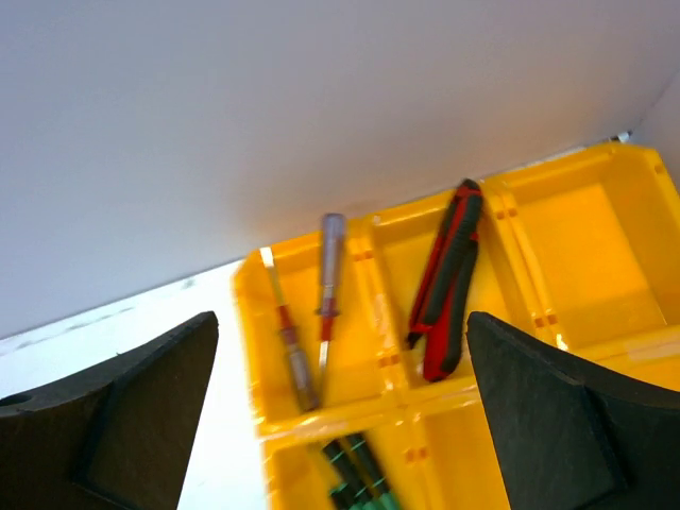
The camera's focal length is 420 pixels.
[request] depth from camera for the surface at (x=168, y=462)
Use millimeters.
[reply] 108 millimeters.
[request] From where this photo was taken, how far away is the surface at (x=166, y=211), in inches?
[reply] 13.6 inches.
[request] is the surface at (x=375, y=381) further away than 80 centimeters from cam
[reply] No.
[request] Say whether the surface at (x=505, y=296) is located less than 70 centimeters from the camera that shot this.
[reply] Yes.
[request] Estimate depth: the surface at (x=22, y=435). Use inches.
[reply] 2.4 inches.
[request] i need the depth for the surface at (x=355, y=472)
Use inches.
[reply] 14.6 inches.
